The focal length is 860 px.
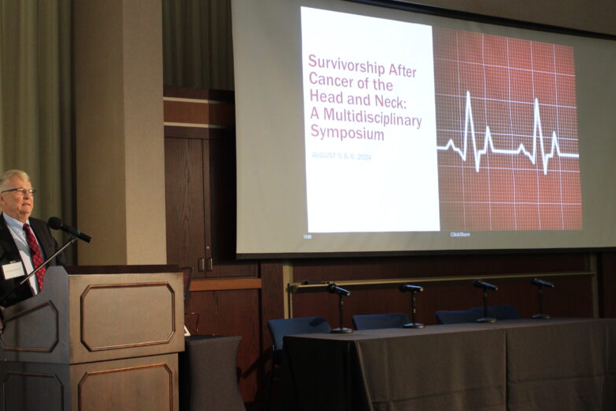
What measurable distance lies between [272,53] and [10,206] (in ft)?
8.68

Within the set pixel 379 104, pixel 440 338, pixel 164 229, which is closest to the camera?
pixel 440 338

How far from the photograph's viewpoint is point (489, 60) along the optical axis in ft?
24.5

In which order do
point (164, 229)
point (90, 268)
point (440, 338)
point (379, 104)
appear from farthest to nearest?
point (379, 104), point (164, 229), point (440, 338), point (90, 268)

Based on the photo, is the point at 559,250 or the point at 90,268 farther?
the point at 559,250

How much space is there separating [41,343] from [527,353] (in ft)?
9.41

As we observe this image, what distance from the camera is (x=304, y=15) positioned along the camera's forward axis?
6.49 metres

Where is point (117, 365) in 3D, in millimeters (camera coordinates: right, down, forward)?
(-793, 666, 3608)

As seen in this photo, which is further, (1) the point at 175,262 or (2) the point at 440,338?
(1) the point at 175,262

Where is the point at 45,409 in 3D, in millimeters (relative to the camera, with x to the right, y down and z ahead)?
(-1067, 831, 3535)

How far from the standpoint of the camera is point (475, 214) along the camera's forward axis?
7231 millimetres

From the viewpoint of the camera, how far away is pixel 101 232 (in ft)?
19.2

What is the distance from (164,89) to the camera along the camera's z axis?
19.9 feet

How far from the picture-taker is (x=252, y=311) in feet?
20.7

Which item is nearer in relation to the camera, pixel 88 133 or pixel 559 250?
pixel 88 133

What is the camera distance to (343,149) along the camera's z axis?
257 inches

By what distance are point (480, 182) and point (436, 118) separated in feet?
2.26

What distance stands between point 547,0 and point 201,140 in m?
3.71

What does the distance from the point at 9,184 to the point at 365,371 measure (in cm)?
199

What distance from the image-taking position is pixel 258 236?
616 centimetres

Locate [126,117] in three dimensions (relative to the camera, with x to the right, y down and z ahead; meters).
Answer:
(-1.17, -0.57, 5.59)

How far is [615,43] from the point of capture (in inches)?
327

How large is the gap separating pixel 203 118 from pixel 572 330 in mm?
2919
